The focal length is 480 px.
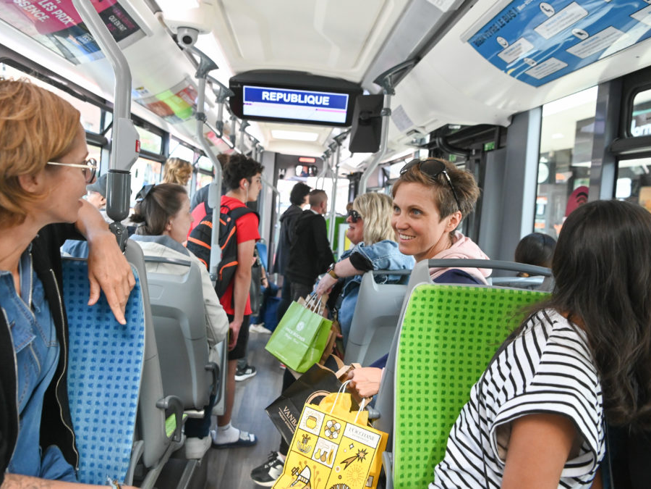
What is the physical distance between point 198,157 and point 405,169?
665cm

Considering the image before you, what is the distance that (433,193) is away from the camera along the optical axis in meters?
1.88

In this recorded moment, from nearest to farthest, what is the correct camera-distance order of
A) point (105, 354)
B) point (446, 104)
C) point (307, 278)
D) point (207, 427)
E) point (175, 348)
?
point (105, 354) < point (175, 348) < point (207, 427) < point (446, 104) < point (307, 278)

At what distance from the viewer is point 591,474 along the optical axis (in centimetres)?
99

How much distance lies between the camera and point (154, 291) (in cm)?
218

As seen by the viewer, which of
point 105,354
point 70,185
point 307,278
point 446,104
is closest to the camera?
point 70,185

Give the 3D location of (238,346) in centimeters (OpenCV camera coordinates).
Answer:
(-59, 69, 326)

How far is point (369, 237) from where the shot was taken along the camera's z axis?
3.28m

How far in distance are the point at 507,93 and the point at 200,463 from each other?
3058 millimetres

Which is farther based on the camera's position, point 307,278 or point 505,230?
point 307,278

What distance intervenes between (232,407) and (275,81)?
3006mm

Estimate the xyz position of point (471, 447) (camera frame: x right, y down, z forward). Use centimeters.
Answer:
(33, 46, 110)

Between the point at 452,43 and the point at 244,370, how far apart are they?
10.8ft

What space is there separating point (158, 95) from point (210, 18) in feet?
4.66

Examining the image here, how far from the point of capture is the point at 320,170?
37.3 feet

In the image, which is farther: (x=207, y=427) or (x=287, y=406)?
(x=207, y=427)

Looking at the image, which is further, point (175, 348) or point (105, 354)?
point (175, 348)

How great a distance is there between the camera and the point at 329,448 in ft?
4.06

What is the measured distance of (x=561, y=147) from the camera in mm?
3634

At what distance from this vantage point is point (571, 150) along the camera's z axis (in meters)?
3.54

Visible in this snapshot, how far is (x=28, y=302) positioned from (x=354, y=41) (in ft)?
10.9

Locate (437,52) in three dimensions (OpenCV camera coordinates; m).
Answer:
(0.78, -1.33, 3.35)

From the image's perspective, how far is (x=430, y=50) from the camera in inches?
137
